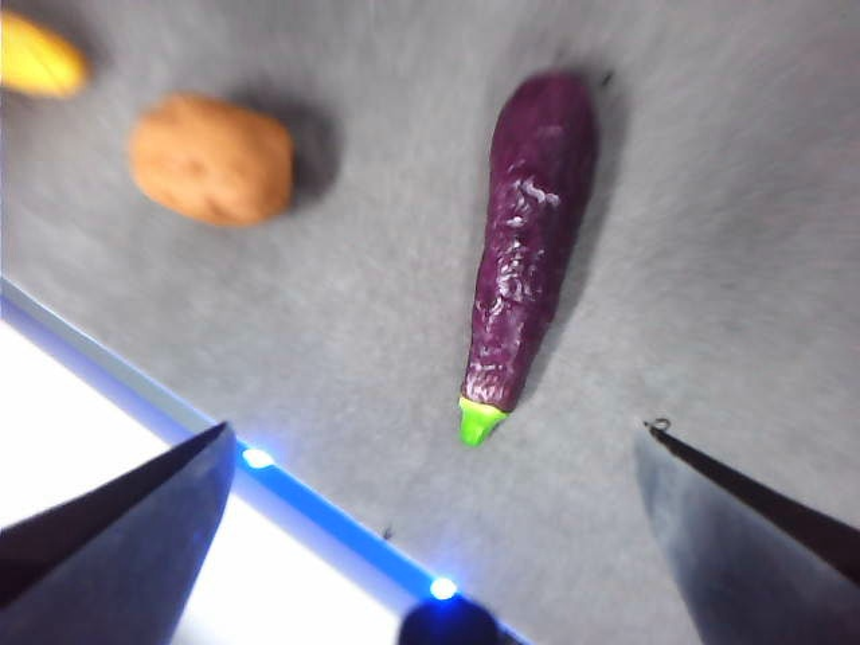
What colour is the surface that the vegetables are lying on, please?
It is grey.
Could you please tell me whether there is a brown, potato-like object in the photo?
Yes, there is.
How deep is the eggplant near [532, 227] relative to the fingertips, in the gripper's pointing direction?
The approach-axis offset between the TCP and the eggplant near [532, 227] is 126 millimetres.
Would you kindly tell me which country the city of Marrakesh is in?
It is in Morocco.
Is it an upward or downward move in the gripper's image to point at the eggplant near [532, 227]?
In the wrist camera frame, the gripper points at the eggplant near [532, 227] by going up.
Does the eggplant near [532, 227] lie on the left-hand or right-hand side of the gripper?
From the hand's current position, the eggplant near [532, 227] is to the right.
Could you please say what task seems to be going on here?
A gripper seems to be reaching towards toy-like vegetables on a grey surface, perhaps to pick one up.
